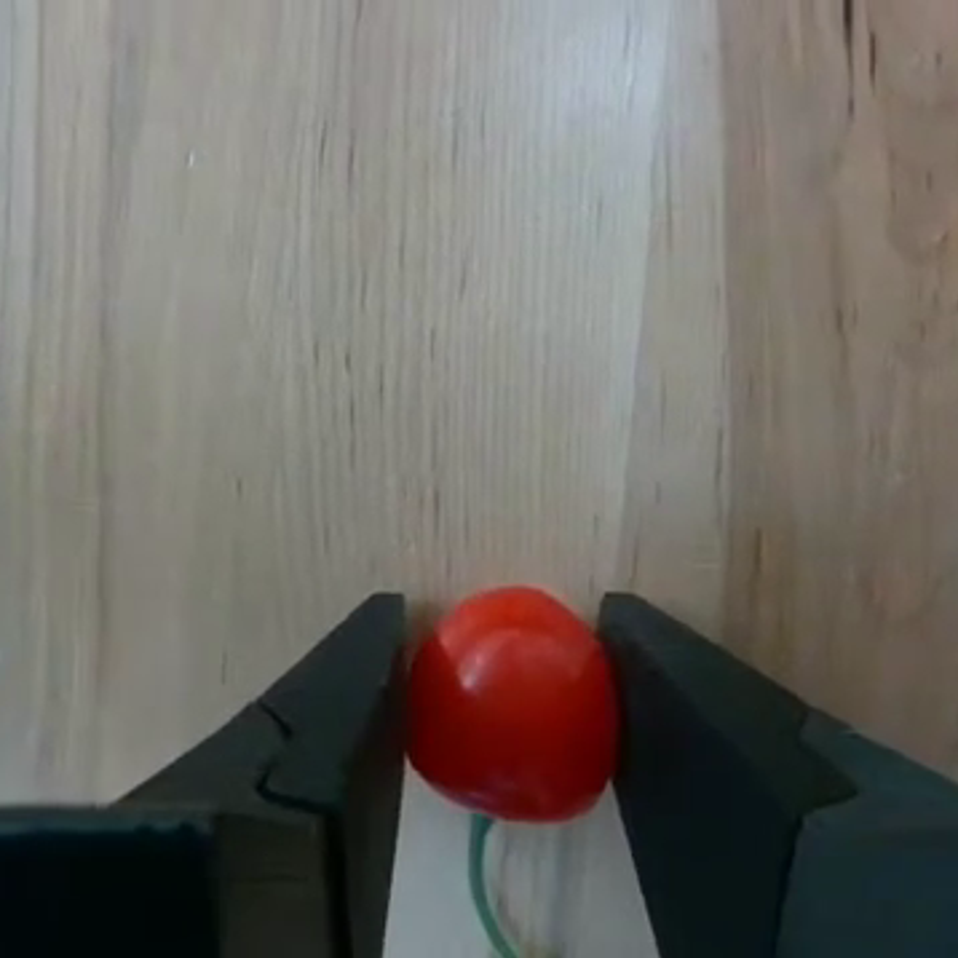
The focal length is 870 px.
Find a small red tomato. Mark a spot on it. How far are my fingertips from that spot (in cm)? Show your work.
Where the fingertips would meet: at (521, 642), depth ≈ 11.0 cm
Small red tomato: at (515, 699), depth ≈ 8.6 cm
Ahead = object depth - fingertip depth = 8.6 - 11.0 = -2.4 cm
Right of the fingertips ≈ -0.3 cm
Down from the fingertips ≈ 0.2 cm
Total distance = √(ahead² + right² + down²) = √((-2.4)² + (-0.3)² + 0.2²) = 2.4 cm
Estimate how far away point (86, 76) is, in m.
0.10
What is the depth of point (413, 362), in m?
0.10
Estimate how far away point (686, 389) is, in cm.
10.2
